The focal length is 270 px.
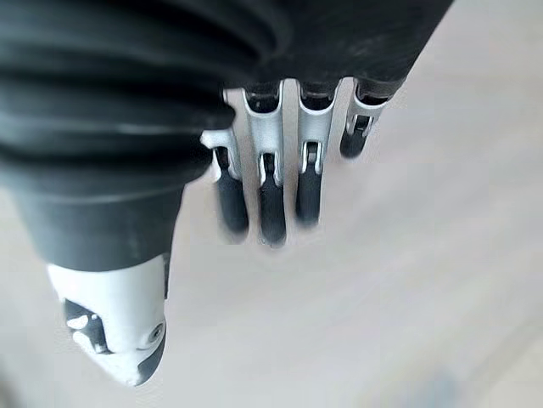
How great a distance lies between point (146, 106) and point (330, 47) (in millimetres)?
37

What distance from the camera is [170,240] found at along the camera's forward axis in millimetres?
59

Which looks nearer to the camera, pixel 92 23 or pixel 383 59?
pixel 92 23

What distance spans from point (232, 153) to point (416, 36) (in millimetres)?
64

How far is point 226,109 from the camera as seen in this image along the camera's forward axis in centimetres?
4.8

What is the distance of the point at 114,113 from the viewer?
0.04 meters

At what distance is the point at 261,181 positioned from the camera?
11.6 cm

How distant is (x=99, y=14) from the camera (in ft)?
0.11

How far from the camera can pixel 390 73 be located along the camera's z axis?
0.207 ft

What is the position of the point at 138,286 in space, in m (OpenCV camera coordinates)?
(-0.026, 0.015, 0.058)

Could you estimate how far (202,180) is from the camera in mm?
153

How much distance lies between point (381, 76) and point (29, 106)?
0.07 m

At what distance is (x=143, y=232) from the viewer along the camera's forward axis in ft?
0.17

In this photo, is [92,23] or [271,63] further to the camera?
[271,63]

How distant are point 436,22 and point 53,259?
8.8 centimetres

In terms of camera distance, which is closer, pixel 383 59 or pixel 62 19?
pixel 62 19

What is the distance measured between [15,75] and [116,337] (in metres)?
0.06

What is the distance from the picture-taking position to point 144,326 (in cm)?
6.5

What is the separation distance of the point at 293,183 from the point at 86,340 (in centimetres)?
12.6

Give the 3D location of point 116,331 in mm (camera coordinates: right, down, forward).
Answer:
(-33, 26, 62)

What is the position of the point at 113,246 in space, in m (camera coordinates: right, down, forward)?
(-0.026, 0.005, 0.049)
